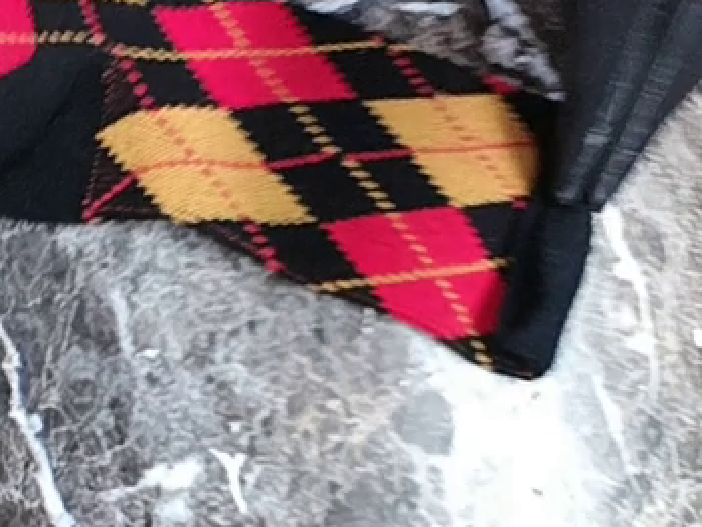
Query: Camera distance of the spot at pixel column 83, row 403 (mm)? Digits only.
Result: 164
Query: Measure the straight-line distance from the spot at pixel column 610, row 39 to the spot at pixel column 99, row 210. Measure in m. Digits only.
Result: 0.131
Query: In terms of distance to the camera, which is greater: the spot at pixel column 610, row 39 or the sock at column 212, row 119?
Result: sock at column 212, row 119
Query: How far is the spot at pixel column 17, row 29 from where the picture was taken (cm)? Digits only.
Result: 17.3
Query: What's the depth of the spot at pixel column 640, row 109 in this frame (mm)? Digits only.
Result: 152
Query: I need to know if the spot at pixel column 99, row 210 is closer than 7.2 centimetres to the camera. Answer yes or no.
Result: No
